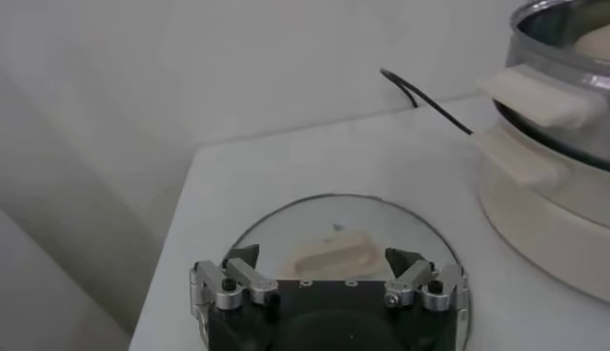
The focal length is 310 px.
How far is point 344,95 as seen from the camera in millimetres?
598

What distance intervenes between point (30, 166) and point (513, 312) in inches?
31.53

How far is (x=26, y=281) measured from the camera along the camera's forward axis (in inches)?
19.25

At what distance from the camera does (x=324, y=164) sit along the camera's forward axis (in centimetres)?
52.1

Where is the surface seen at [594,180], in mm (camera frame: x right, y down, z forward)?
(225, 3, 242)

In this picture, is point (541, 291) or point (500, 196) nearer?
point (541, 291)

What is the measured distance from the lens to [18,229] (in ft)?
1.62

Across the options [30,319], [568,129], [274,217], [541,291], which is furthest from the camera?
[30,319]

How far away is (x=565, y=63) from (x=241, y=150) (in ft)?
1.57

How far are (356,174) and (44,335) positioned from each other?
56.4cm

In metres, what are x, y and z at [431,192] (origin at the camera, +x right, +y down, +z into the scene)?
(0.174, 0.021, 0.438)

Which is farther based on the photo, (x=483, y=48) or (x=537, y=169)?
(x=483, y=48)

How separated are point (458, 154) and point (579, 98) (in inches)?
10.82

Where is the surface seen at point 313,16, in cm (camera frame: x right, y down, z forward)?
(1.0, -26.2, 51.1)

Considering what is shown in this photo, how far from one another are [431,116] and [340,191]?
10.32 inches

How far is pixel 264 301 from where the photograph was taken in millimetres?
150

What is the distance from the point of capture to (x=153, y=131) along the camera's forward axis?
0.59 meters

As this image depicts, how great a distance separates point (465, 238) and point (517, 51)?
0.21 metres

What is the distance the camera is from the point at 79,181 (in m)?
0.63

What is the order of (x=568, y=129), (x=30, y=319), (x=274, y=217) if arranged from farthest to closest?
(x=30, y=319)
(x=274, y=217)
(x=568, y=129)

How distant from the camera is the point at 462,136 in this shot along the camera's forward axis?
528 mm

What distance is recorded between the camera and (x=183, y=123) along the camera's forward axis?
58.8cm

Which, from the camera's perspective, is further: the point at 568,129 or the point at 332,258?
the point at 332,258
